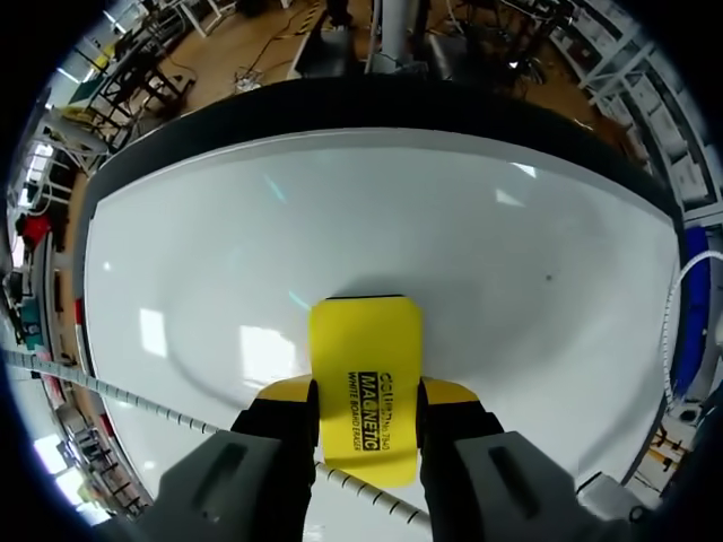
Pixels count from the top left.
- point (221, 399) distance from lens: 13 cm
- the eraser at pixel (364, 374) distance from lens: 9 cm
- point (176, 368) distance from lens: 13 cm
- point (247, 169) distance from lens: 13 cm
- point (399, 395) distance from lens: 9 cm
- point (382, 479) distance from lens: 9 cm
